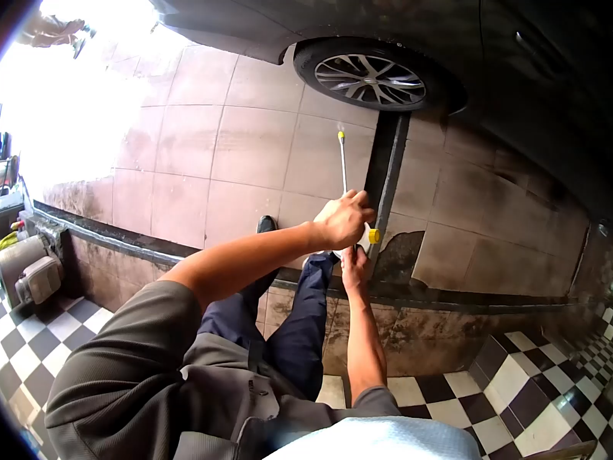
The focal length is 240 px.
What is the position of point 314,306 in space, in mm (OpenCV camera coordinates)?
(23, 252, 749)

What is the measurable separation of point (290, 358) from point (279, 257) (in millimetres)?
359

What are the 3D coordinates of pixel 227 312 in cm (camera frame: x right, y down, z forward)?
(-20.0, 20.6, 54.5)

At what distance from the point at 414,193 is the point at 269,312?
1.016 m

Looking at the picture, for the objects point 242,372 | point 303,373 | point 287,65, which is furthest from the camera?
point 287,65

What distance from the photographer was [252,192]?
1.131 m

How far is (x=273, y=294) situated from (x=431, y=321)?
38.95 inches

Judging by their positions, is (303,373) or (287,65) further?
(287,65)

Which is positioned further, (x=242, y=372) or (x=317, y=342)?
(x=317, y=342)

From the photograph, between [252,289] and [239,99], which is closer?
[252,289]

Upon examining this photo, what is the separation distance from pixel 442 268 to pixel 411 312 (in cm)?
32.4

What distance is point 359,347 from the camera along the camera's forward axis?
0.441m

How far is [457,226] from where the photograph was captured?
1.116 m

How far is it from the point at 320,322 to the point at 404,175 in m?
0.803

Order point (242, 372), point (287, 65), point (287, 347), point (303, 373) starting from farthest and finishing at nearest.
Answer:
1. point (287, 65)
2. point (287, 347)
3. point (303, 373)
4. point (242, 372)

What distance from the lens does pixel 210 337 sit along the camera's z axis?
1.548 feet

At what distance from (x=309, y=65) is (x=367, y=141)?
49.3cm

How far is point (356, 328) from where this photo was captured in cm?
46.9

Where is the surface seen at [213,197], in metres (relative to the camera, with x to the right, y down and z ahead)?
(-0.474, -0.166, 1.133)

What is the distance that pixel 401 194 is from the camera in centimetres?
109.8

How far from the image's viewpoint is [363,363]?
41.6 centimetres

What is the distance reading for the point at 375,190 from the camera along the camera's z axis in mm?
1122

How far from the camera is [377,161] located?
43.09 inches
